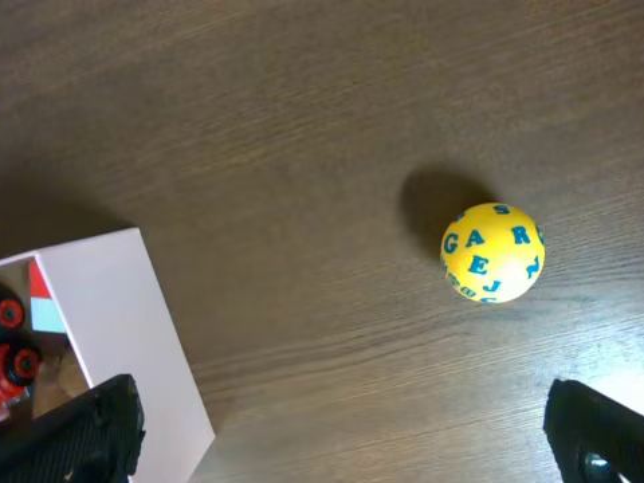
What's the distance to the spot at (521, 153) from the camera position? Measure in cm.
30.4 centimetres.
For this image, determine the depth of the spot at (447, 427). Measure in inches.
13.5 inches.
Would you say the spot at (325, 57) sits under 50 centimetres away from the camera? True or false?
True.
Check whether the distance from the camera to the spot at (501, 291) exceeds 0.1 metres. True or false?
True.
